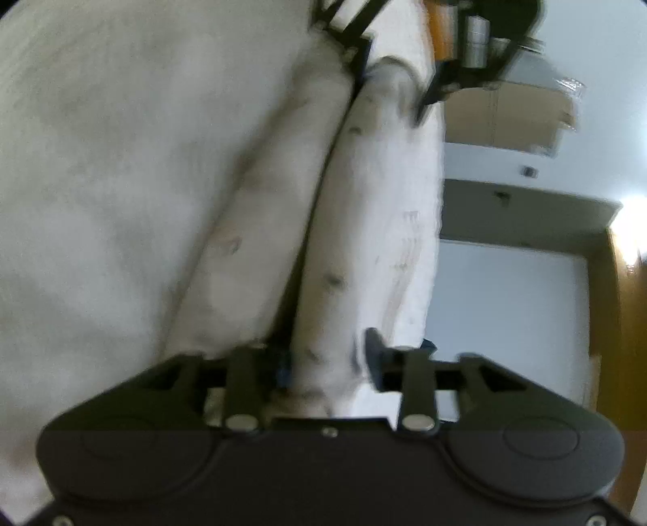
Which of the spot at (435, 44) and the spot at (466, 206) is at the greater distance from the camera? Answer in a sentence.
Between the spot at (435, 44) and the spot at (466, 206), the object deeper in the scene is the spot at (466, 206).
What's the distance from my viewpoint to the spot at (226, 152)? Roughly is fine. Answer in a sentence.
The camera is separated from the spot at (226, 152) by 6 inches.
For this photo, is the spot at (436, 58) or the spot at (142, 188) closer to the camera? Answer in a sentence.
Of the spot at (436, 58) and the spot at (142, 188), the lower depth value goes to the spot at (142, 188).
